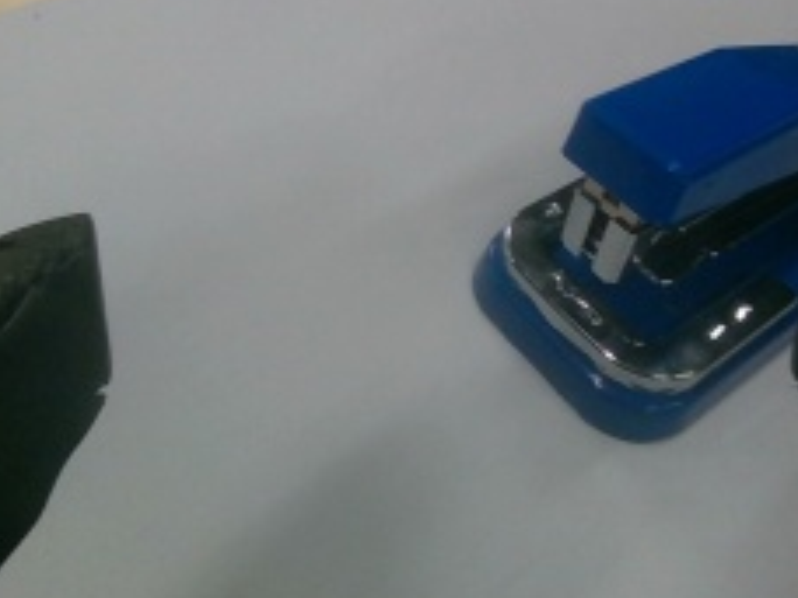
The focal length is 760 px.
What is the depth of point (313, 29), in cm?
25.3
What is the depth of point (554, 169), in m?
0.211
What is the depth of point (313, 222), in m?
0.194
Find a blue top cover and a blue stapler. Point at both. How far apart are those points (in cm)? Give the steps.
Blue top cover: at (722, 124), depth ≈ 13.6 cm
Blue stapler: at (638, 278), depth ≈ 15.3 cm
Gap in the image plane ≈ 3.1 cm
Depth gap = 15.3 - 13.6 = 1.7 cm
Distance = √(gap in the image plane² + depth gap²) = √(3.1² + 1.7²) = 3.5 cm
